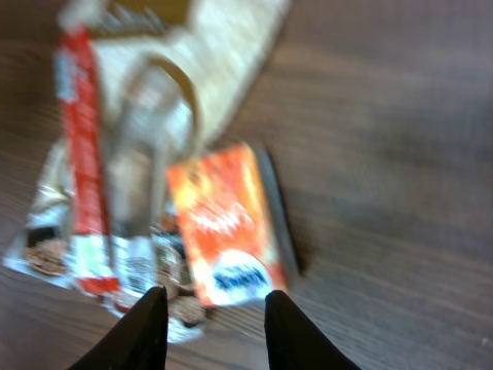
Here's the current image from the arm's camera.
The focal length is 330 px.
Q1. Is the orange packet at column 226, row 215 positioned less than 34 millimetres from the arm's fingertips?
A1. no

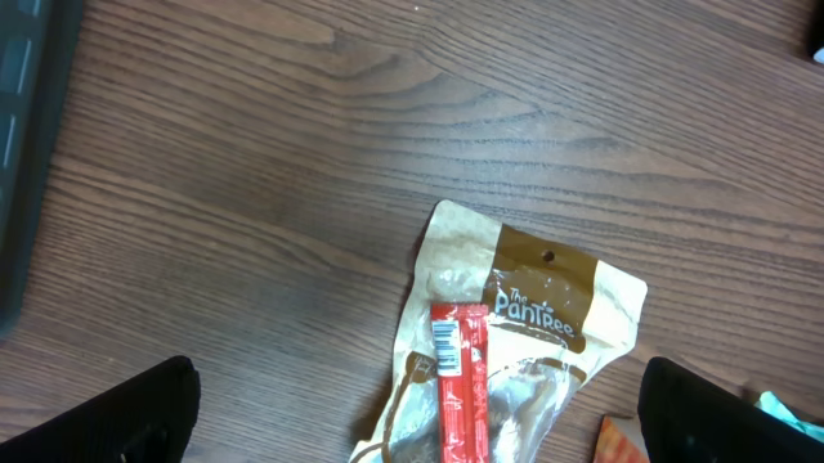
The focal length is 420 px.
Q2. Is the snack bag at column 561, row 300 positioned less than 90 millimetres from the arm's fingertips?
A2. no

